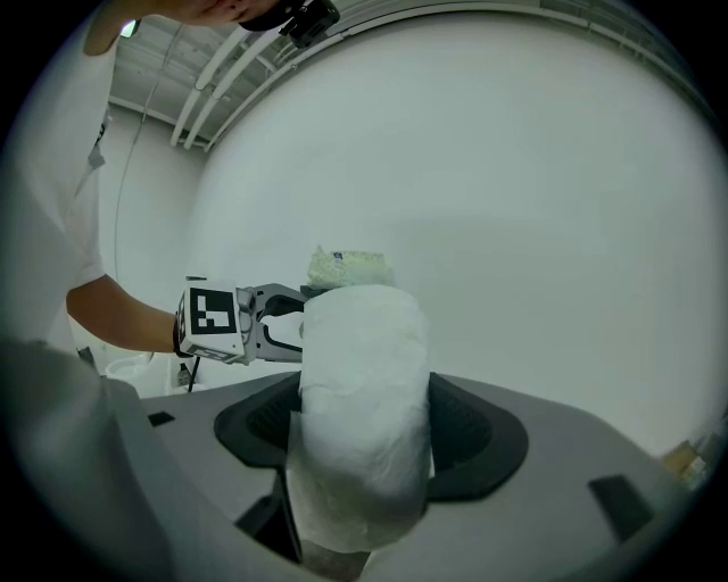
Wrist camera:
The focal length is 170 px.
Input: Which one is closer up, the spot at pixel (387,439) or the spot at pixel (258,352)?
Output: spot at pixel (387,439)
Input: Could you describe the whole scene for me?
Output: A gripper with dark jaws holds a white, paper-wrapped or rolled object in front of a plain pale wall. On the left, a person in a white top has another gripper device with a black-and-white square marker at their wrist, and a pale green package sits behind the white object. Pipes run along the ceiling at the upper left.
Input: Camera-to-full new roll at (365,398) range in inches? Digits only.
Output: 2.6
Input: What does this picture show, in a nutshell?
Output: It shows a wide-angle view of a gripper holding a white roll-like object while a person stands at the left in a pale room.
Input: Could you check if the spot at pixel (269,326) is closer to the camera than 40 inches? Return a boolean.
Output: true
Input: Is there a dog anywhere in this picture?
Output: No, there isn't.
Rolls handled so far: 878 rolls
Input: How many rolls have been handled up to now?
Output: So far, 878 rolls have been handled.
Input: Has the spot at pixel (298,356) got more than 4 inches of space between it and the camera? Return a boolean.
Output: true
